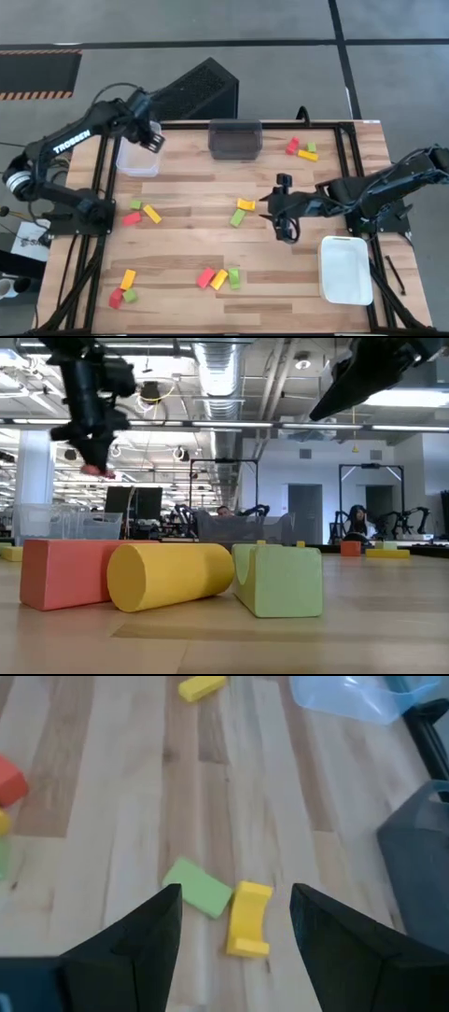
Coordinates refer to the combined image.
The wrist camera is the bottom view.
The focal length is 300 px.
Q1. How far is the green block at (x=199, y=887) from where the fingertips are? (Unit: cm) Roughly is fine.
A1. My estimate: 17 cm.

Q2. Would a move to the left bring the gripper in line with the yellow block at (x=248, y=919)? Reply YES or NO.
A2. NO.

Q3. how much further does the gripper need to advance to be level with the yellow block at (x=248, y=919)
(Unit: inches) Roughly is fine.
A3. About 5 in along the axis.

